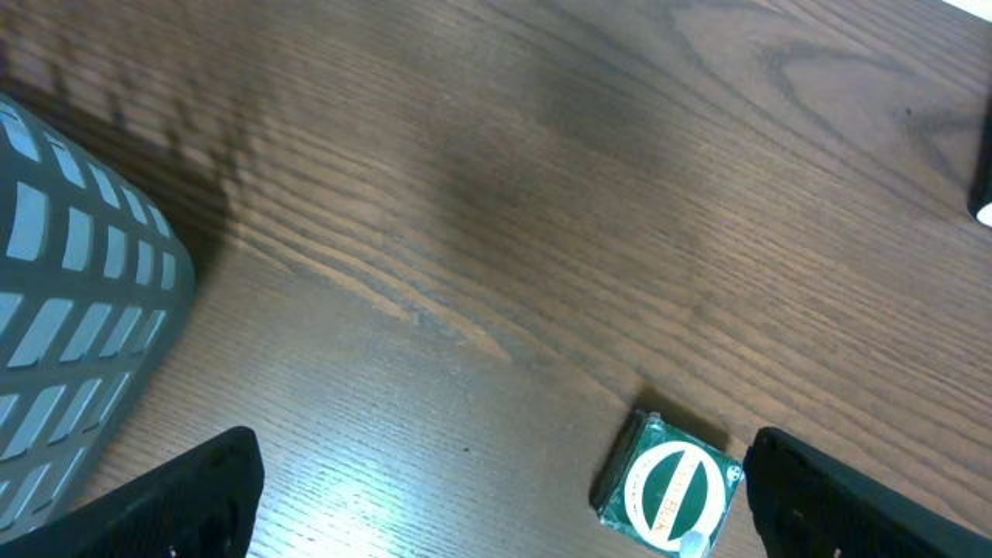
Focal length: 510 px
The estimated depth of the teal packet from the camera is 268 mm.
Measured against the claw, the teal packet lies right.
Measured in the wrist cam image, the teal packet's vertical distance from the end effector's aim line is 142 mm down.
